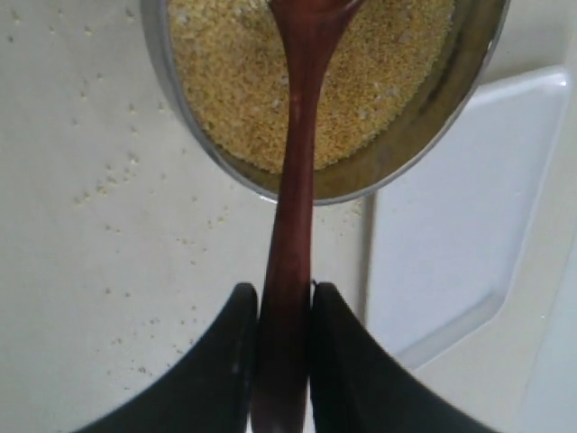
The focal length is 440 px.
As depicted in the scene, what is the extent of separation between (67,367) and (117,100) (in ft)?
0.434

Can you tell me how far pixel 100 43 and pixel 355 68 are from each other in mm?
98

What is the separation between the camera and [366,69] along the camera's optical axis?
18.4 cm

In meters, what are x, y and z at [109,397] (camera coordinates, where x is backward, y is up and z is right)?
(-0.239, -0.106, -0.094)

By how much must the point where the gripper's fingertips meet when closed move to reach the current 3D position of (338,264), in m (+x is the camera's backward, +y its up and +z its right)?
(-0.180, -0.013, 0.036)

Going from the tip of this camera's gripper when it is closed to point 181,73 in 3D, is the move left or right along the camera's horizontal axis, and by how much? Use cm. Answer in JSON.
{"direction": "left", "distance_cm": 3.1}

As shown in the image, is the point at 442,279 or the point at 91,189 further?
the point at 442,279

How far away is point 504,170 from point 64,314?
0.331 m

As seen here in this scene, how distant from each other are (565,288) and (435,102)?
0.494 m

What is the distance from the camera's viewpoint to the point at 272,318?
100mm

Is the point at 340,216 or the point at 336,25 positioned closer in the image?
the point at 336,25

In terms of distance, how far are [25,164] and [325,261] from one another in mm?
182

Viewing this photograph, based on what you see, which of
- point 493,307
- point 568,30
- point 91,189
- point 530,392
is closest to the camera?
point 91,189

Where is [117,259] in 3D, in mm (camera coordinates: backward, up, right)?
(-206, -28, -78)

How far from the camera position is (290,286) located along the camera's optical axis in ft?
0.334

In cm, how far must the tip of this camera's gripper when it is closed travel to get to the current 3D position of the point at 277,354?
2.3

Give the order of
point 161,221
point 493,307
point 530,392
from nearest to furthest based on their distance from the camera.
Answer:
point 161,221 < point 493,307 < point 530,392

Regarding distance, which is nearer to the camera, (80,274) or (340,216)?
(80,274)

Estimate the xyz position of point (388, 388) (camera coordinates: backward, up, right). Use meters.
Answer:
(-0.071, -0.030, 0.016)

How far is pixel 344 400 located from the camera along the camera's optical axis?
0.224 feet

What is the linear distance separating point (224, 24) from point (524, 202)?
0.364 metres

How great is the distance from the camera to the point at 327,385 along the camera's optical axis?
86 millimetres

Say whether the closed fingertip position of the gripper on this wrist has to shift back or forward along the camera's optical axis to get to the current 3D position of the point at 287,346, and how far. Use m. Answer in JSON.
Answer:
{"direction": "back", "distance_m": 0.022}

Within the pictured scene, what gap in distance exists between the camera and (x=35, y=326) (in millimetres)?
198

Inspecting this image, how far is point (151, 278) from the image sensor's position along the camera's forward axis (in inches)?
8.70

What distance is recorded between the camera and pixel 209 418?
0.202 ft

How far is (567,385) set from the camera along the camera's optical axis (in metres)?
0.609
